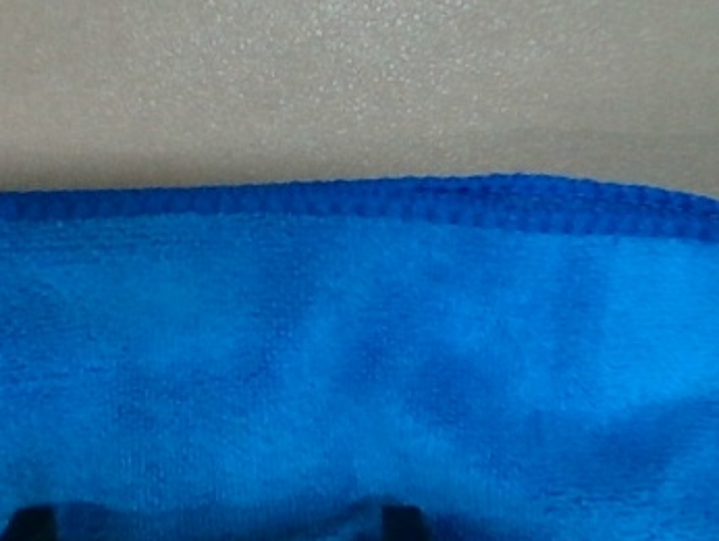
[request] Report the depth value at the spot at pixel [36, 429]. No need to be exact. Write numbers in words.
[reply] Fourteen centimetres
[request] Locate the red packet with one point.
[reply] Not visible
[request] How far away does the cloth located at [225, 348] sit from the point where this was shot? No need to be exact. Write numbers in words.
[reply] Fifteen centimetres
